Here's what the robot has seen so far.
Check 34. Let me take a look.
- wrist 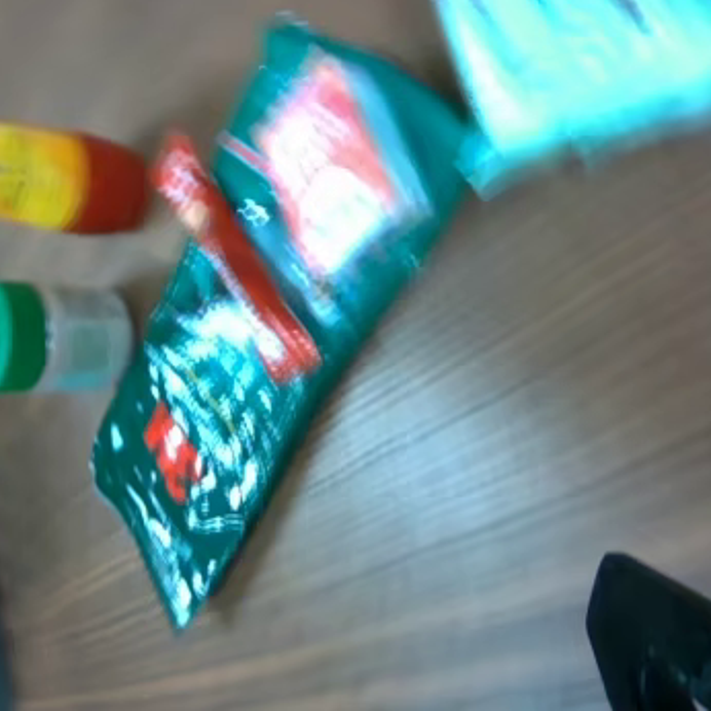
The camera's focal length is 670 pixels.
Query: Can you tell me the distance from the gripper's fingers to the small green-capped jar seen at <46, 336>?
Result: 12.3 in
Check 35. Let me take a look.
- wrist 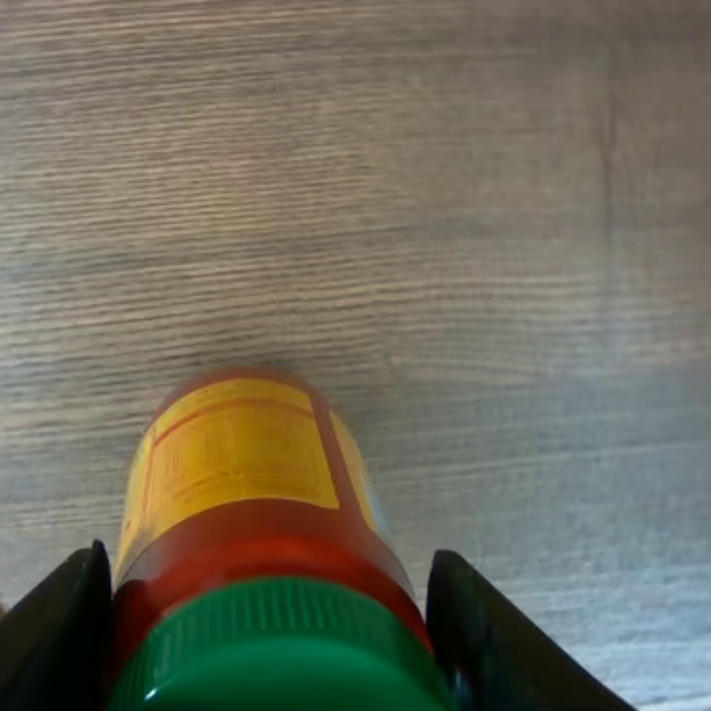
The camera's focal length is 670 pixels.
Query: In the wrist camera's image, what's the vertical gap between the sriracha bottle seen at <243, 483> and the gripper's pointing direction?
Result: up 0.4 in
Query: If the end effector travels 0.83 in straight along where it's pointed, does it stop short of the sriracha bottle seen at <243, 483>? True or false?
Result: false
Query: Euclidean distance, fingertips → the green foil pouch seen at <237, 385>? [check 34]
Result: 9.4 in
